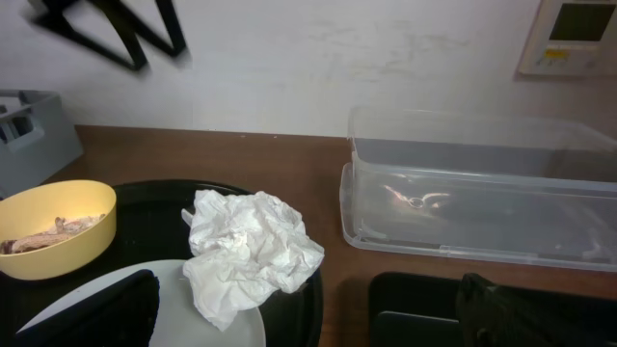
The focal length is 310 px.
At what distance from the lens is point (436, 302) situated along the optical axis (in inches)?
10.40

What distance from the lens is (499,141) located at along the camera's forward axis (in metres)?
0.457

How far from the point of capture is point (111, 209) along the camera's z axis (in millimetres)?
320

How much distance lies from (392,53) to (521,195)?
0.342 meters

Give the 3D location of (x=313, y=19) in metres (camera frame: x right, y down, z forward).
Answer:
(0.014, -0.257, 0.525)

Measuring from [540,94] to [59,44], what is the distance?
0.881 metres

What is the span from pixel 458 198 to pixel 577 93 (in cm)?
45.0

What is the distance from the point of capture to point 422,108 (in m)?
0.588

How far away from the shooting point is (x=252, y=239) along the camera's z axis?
0.946 ft

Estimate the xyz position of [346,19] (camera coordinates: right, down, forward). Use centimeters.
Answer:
(6.8, -25.5, 52.1)

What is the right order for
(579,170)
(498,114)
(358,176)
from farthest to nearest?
1. (498,114)
2. (579,170)
3. (358,176)

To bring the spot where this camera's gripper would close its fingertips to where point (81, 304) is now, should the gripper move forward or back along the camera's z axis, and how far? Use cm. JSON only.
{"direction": "back", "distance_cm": 2.5}

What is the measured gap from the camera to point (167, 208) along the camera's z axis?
39.7 cm

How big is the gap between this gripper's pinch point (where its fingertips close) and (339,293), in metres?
0.219

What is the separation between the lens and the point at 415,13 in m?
0.511

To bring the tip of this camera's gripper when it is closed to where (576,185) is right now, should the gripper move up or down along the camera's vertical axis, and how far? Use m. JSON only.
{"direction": "up", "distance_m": 0.023}

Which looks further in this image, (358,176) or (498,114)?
(498,114)

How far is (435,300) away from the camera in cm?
26.3

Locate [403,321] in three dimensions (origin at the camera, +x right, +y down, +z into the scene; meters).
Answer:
(0.084, 0.128, 0.268)

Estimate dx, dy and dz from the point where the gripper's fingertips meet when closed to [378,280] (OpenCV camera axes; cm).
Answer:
(6.0, 5.4, 16.4)

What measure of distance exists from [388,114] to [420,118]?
46 mm

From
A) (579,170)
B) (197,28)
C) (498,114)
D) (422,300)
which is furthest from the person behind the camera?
(498,114)

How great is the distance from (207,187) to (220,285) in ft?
0.609

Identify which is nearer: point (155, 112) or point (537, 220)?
point (537, 220)

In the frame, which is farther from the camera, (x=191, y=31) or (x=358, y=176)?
(x=191, y=31)

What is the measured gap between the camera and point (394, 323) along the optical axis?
267mm

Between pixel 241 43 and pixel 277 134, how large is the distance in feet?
0.588
